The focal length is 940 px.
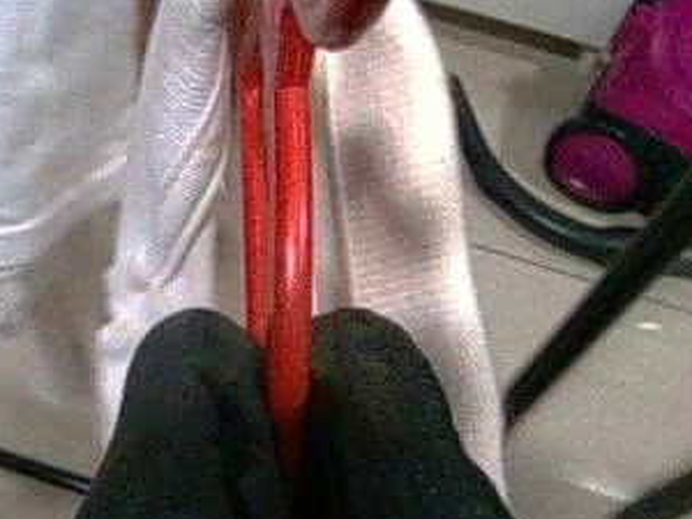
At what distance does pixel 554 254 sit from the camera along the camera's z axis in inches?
40.59

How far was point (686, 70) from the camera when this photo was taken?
3.124 ft

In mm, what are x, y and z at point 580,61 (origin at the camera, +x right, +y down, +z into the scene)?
(280, -243, 1214)

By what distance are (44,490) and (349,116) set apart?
0.751m

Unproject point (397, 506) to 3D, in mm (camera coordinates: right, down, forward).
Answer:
(3, 17, 67)

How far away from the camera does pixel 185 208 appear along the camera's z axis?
0.142 m

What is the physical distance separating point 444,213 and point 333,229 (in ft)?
0.047

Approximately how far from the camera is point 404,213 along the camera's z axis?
0.405 feet

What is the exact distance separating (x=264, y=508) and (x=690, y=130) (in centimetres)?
94.2

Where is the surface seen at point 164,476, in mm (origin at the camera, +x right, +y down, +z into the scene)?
(-13, 15, 65)

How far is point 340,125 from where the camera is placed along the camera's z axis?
121mm

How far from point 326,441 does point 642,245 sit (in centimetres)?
43.9

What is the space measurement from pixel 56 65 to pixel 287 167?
0.182 m

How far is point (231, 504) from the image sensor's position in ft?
0.212

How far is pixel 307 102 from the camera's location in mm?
98

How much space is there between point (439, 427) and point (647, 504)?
0.865 metres

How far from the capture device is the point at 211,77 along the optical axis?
12.8 cm

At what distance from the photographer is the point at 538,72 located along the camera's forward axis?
3.907 ft
